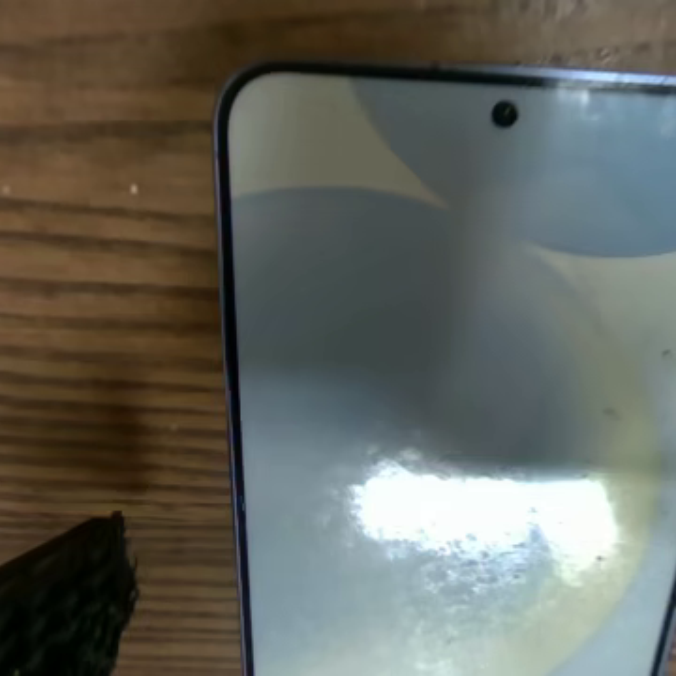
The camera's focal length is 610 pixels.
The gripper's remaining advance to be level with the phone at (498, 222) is 0.019 m.
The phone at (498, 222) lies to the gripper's right.
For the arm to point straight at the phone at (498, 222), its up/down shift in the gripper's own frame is 0.048 m up.
